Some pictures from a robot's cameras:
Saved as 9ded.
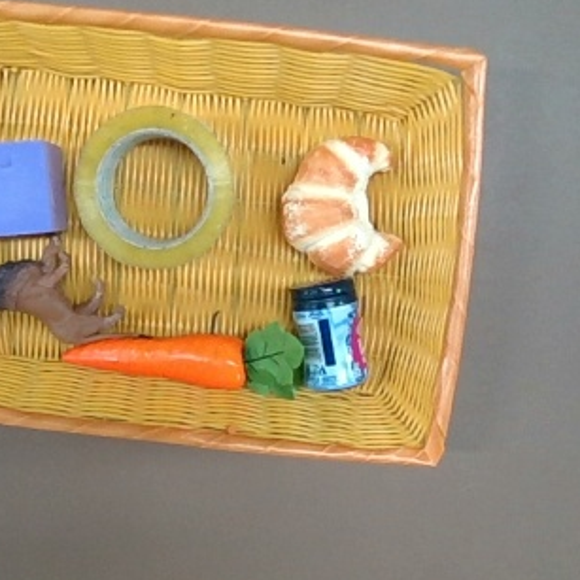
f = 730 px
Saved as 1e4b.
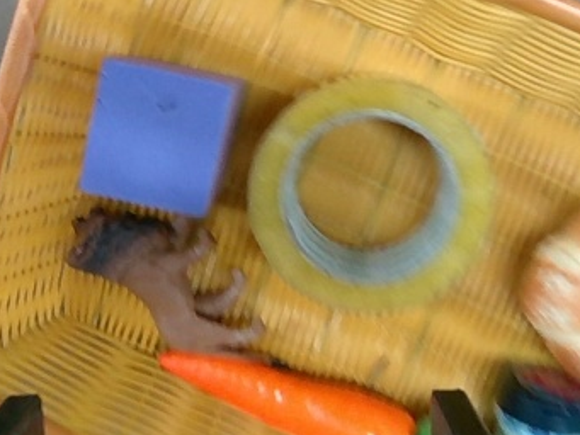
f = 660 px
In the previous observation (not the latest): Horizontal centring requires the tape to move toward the right.
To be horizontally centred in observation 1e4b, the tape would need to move left.
